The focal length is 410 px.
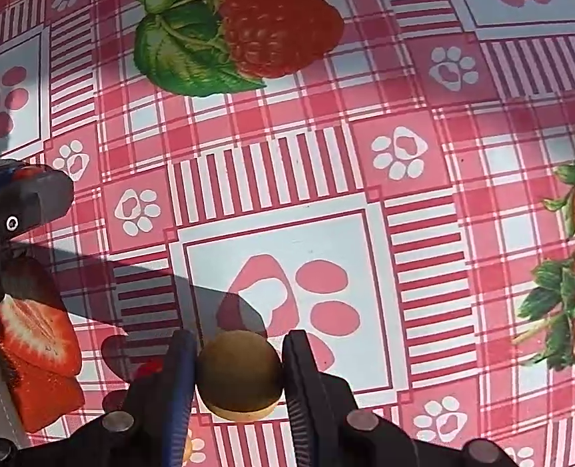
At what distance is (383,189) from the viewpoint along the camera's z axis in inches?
5.46

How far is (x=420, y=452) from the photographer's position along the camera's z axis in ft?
0.236

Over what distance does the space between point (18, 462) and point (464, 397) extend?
0.137m

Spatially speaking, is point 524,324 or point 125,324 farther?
point 125,324

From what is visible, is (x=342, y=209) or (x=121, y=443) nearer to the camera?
(x=121, y=443)

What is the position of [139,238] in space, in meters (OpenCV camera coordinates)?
(-0.056, 0.002, 0.151)

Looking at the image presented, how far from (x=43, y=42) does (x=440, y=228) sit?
0.657 ft

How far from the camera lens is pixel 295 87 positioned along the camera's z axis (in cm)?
14.5

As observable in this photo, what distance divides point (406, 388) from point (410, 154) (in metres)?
0.081

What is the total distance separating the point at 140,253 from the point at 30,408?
0.327 feet

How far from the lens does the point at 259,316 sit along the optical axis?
14.2 cm

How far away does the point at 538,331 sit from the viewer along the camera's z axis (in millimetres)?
128

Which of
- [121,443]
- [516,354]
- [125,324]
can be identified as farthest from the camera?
[125,324]

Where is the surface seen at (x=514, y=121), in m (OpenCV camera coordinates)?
(0.086, -0.041, 0.133)

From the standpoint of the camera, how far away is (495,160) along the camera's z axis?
0.437 feet

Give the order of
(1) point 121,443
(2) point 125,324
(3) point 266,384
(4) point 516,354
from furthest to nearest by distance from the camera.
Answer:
(2) point 125,324, (4) point 516,354, (3) point 266,384, (1) point 121,443

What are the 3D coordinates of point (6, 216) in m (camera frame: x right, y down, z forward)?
(-0.091, -0.006, 0.112)

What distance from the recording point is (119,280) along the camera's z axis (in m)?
0.151

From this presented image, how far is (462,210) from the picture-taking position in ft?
0.440

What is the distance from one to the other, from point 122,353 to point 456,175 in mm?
142

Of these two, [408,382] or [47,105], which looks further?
[47,105]

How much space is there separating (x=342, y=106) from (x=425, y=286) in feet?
0.227

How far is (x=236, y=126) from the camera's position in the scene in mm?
147
